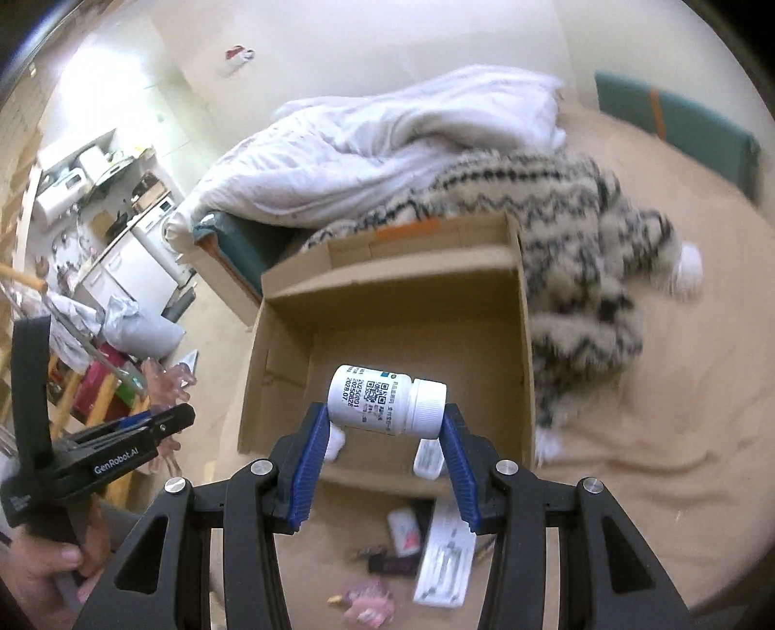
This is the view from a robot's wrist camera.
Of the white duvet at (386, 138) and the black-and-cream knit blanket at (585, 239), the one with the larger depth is the white duvet.
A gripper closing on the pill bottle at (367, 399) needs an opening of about 1.0 inches.
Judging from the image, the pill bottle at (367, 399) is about 1.8 inches long.
